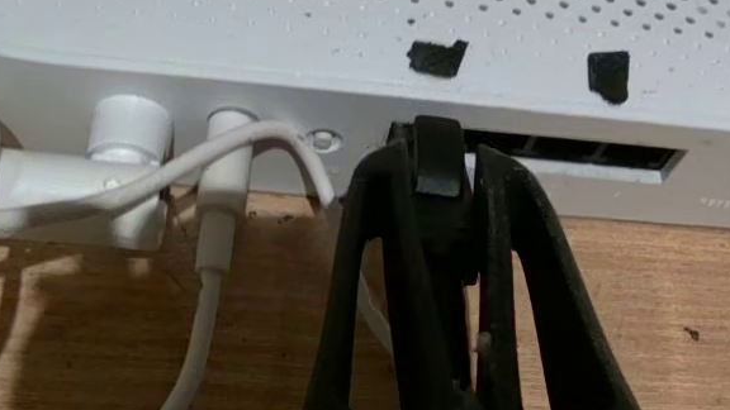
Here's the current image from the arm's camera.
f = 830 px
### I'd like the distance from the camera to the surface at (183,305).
The camera is 15.6cm from the surface at (183,305).

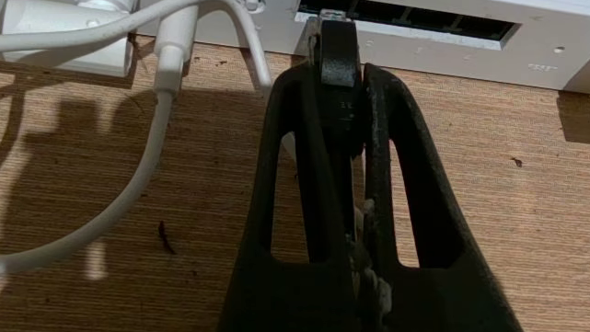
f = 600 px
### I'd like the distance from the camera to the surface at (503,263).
The camera is 15.0cm from the surface at (503,263).

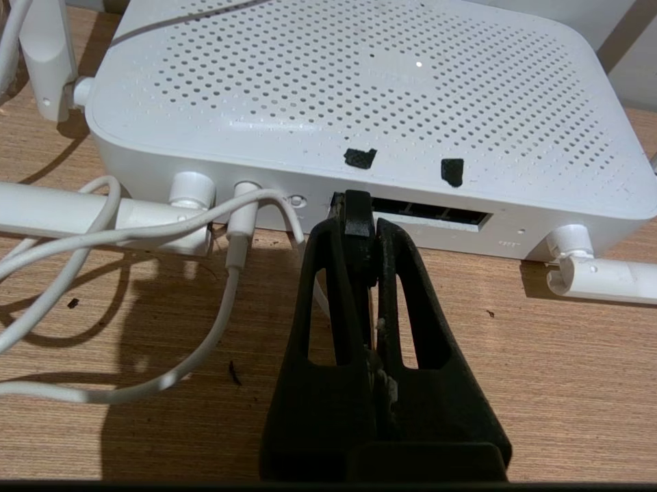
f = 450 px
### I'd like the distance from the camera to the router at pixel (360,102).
The camera is 16.2cm from the router at pixel (360,102).

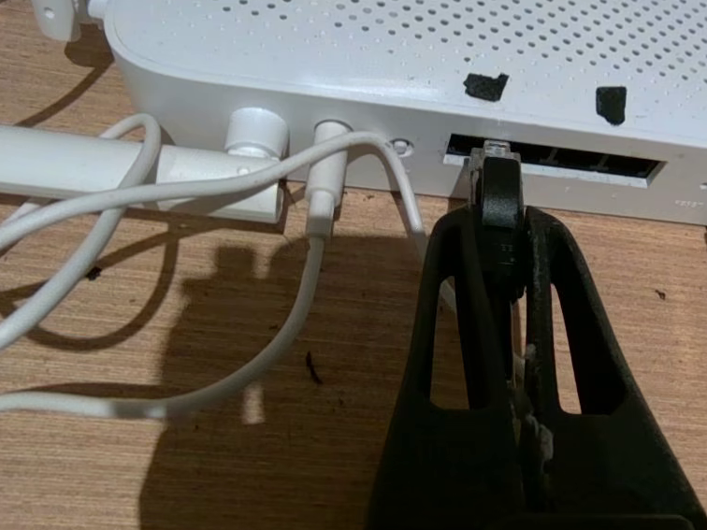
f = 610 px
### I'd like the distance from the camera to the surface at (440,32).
The camera is 15.2cm from the surface at (440,32).

